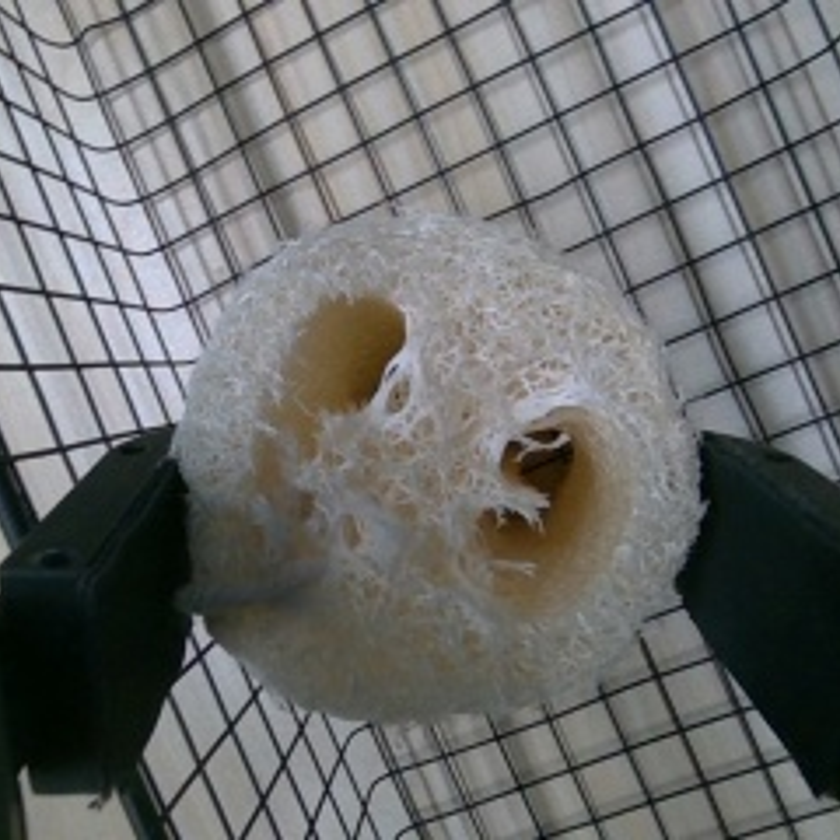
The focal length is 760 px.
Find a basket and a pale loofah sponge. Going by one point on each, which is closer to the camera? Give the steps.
Basket: pixel (817, 166), depth ~ 14.9 cm
Pale loofah sponge: pixel (435, 446), depth ~ 7.3 cm
Compare the depths: 7.3 < 14.9
Answer: pale loofah sponge
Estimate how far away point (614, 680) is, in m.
0.166
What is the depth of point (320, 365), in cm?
7.6
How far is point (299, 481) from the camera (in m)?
0.073
